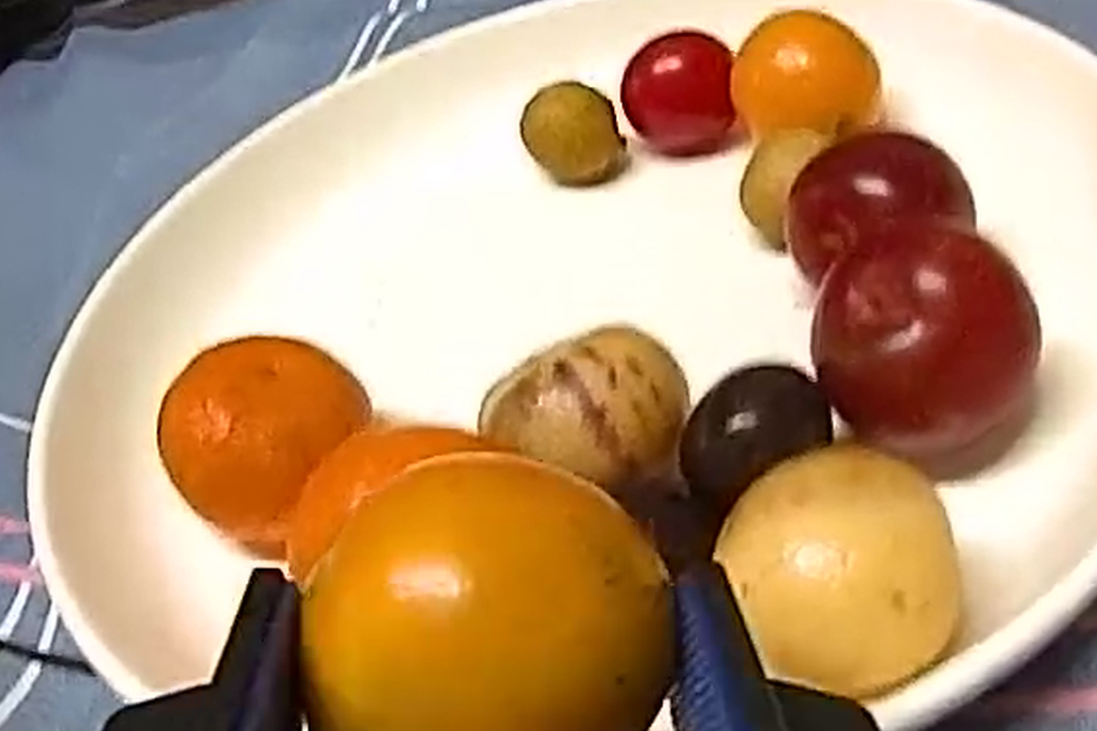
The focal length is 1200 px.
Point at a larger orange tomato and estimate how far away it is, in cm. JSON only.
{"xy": [485, 652], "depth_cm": 10.3}
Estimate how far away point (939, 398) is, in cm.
19.0
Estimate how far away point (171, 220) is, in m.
0.312
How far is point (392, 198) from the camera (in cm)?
33.2
